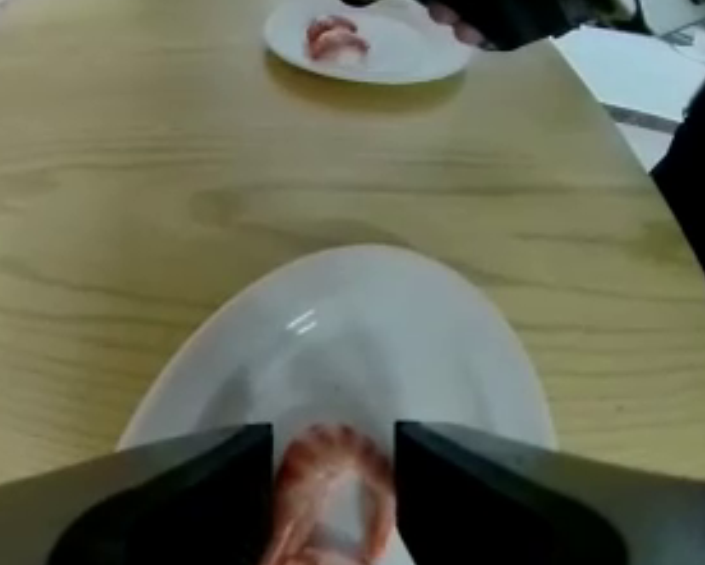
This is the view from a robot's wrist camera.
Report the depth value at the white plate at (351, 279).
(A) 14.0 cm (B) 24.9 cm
(A)

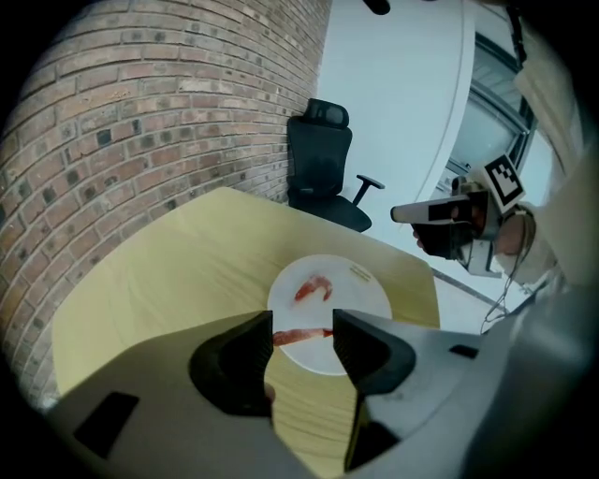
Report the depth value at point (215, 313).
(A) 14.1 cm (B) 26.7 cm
(A)

